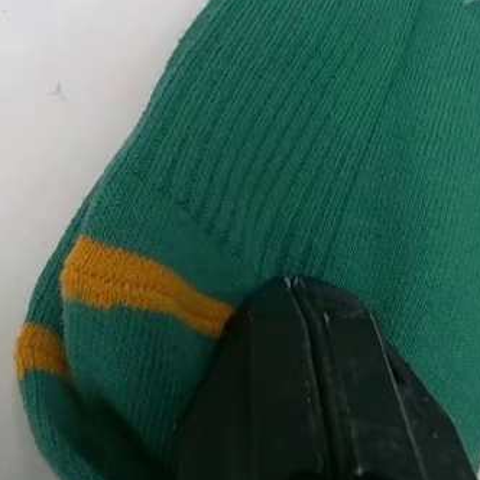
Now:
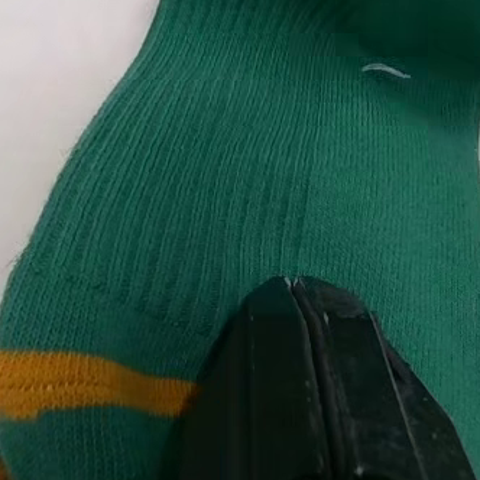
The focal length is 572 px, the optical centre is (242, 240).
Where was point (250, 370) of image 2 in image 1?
on the gripper
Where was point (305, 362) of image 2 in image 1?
on the gripper
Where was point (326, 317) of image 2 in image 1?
on the gripper
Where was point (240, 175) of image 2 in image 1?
moved
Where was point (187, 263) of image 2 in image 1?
moved
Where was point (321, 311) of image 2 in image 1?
on the gripper
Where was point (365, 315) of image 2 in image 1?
on the gripper
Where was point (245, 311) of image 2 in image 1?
on the gripper
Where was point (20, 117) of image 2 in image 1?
out of view
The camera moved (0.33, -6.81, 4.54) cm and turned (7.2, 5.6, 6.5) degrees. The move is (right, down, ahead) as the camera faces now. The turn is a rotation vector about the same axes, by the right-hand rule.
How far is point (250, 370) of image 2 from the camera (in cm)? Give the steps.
Match in image 1: it moves with the camera, so can't triangulate
Estimated depth ≈ 6.6 cm
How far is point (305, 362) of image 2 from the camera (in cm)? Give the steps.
Match in image 1: it moves with the camera, so can't triangulate
Estimated depth ≈ 6.6 cm
